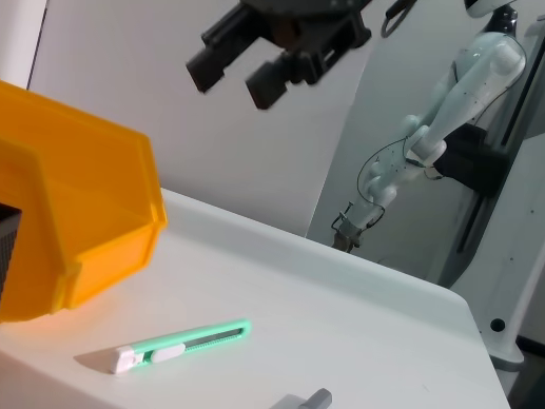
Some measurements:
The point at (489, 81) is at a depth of 1.77 m.
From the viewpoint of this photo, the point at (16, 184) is 0.37 m away.
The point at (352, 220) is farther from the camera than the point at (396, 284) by 1.25 m.
